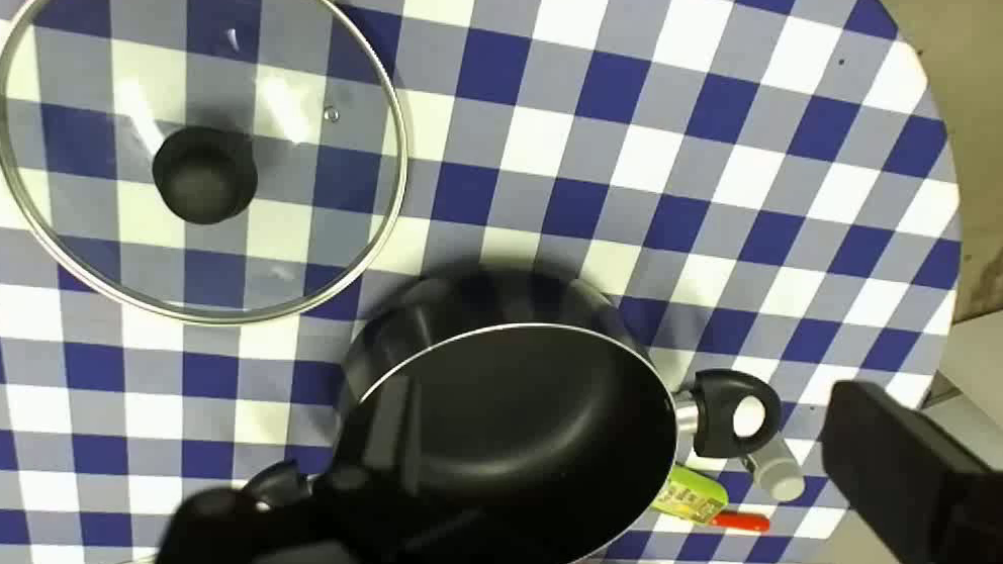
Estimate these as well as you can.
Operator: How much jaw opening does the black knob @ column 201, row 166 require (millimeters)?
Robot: 55 mm
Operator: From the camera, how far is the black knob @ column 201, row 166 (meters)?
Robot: 0.408 m
